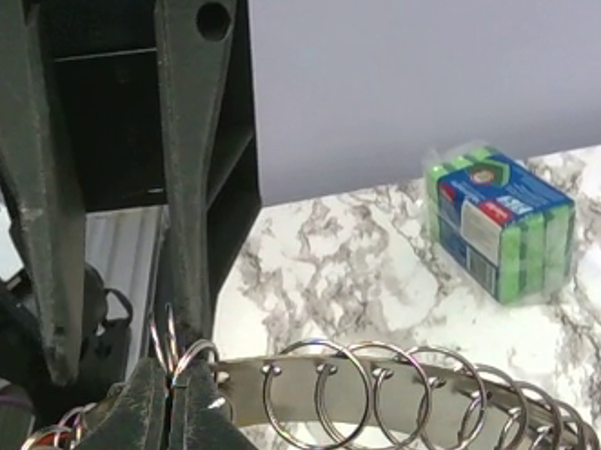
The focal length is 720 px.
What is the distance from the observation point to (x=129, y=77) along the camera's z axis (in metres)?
0.19

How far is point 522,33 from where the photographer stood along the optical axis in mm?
731

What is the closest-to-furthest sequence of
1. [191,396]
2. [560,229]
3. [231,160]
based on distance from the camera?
[191,396] → [231,160] → [560,229]

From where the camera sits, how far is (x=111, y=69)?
19.0 cm

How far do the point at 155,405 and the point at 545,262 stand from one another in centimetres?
51.5

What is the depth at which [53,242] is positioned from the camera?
0.15m

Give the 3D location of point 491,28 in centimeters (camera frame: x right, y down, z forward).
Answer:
(17.8, -18.6, 72.4)

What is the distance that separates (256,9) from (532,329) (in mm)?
375

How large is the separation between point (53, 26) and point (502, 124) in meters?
0.66

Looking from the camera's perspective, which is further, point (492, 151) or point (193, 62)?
point (492, 151)

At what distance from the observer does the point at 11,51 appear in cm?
15.8

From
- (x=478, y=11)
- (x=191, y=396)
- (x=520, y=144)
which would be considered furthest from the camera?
(x=520, y=144)

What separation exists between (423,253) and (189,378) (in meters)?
0.55

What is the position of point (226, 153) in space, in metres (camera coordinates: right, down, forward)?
(-0.020, -0.019, 0.194)

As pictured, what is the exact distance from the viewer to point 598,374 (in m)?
0.52

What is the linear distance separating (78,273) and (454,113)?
648mm

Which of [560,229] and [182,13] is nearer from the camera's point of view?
[182,13]

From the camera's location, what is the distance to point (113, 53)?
0.19 m

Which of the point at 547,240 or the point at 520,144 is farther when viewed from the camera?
the point at 520,144

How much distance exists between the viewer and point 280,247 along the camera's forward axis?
70.5cm

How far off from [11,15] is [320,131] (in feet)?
2.01

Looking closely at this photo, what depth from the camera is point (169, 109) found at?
0.539 feet

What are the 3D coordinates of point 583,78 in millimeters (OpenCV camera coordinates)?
(279, -144, 764)
